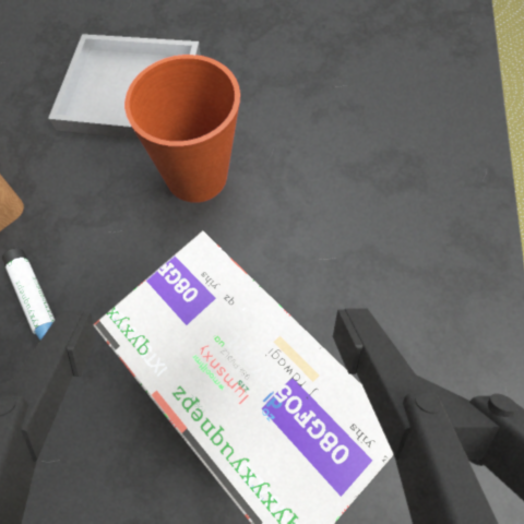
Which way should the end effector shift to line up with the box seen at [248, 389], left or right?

right

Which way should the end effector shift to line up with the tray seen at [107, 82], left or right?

left

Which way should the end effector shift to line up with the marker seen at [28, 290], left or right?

left

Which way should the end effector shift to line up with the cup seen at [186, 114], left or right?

left

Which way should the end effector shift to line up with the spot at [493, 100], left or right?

right

